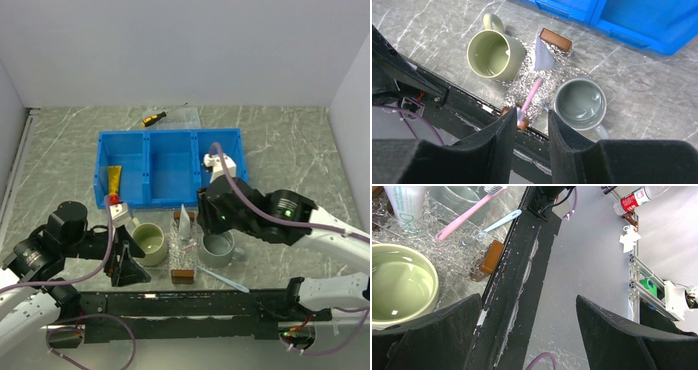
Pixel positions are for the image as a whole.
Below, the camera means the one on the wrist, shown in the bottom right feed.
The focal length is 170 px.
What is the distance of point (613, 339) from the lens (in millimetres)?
79

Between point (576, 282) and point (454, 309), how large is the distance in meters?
0.410

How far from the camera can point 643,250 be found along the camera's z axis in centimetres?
138.9

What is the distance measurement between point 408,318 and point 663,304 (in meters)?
0.910

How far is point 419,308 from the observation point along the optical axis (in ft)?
0.860

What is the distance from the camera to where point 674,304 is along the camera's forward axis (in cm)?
72.9

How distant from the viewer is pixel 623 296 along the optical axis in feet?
1.993

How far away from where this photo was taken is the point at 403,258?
225 mm

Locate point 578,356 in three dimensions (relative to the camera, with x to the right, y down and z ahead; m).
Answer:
(0.112, 0.197, 0.421)

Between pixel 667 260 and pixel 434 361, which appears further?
pixel 667 260

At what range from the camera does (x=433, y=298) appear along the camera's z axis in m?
0.200

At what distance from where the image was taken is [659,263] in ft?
5.023

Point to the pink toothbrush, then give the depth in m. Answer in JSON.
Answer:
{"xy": [468, 213], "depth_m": 0.217}

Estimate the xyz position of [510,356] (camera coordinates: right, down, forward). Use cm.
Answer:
(-4.7, 15.3, 32.4)

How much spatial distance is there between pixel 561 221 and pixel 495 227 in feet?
0.709

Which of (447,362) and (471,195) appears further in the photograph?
(471,195)

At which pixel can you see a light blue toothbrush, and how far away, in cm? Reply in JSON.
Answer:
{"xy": [500, 221], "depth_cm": 38.0}

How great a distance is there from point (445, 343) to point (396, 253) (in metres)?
0.185

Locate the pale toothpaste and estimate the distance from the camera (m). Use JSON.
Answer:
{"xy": [407, 203], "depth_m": 0.198}

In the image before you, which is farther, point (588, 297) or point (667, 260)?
point (667, 260)
